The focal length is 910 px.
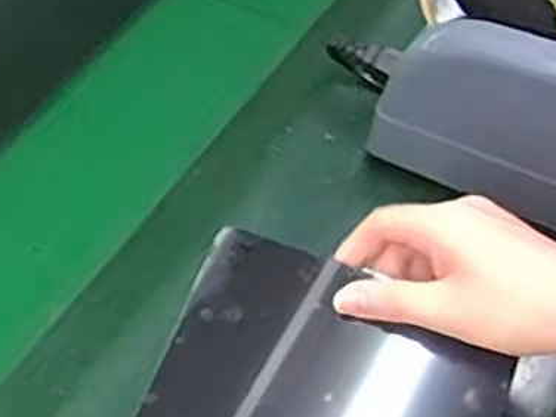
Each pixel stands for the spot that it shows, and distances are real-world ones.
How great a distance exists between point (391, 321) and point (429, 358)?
0.084 ft

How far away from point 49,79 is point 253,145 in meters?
0.269

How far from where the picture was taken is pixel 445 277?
0.423m

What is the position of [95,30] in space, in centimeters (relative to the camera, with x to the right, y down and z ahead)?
(-15.6, -15.3, 79.5)

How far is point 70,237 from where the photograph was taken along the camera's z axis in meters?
0.621

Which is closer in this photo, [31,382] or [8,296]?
[31,382]

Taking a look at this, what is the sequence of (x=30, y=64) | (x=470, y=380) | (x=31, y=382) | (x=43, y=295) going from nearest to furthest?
(x=470, y=380) → (x=31, y=382) → (x=43, y=295) → (x=30, y=64)

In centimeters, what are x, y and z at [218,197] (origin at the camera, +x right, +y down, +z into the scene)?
(-4.0, -0.7, 61.2)

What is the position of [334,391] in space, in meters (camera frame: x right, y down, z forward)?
(0.028, 0.088, 0.438)

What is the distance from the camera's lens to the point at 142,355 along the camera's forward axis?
55.5 centimetres

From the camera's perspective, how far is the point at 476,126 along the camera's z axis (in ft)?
1.719

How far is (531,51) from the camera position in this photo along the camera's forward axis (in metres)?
0.472

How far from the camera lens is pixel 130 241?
59.8 cm

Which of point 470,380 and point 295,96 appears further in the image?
point 295,96

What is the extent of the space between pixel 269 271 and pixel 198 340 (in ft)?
0.164

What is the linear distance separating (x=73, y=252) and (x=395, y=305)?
0.265 m

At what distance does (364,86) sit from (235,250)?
0.221 meters

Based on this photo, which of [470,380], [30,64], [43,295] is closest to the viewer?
[470,380]

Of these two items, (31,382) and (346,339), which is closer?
(346,339)

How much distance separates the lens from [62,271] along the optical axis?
61.3 centimetres

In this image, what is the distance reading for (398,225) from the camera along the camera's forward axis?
0.436 meters

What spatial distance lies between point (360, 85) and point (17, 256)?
265 mm

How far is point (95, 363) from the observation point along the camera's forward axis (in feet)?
1.807
